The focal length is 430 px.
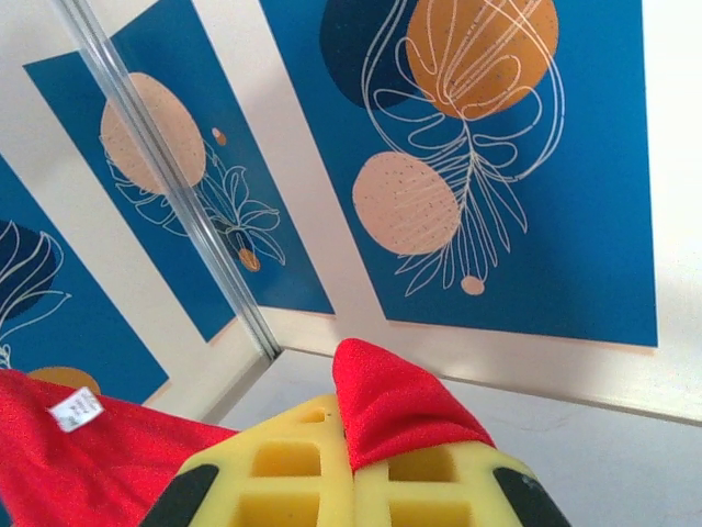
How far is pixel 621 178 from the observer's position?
45.5 cm

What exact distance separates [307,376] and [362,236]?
15.51 inches

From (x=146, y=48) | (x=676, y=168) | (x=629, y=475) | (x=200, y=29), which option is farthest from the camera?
(x=146, y=48)

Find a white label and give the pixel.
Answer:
[75,408]

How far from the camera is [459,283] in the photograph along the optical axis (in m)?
0.659

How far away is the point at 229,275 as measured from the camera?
3.263ft

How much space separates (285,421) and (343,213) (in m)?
0.636

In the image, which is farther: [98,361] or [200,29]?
[98,361]

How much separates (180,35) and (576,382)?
2.673 feet

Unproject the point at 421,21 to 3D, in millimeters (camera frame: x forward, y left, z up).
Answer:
(473, -81, 268)

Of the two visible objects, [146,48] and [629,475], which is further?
[146,48]

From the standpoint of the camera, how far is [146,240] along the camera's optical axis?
863mm

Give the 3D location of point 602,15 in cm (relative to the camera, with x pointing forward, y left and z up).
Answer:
(38.8, -23.1, 22.5)

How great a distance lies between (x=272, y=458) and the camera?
72 millimetres

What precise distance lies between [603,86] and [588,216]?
0.480 feet

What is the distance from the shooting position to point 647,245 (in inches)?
18.85

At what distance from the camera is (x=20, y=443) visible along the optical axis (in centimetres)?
32.4

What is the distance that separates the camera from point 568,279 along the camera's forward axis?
1.824ft
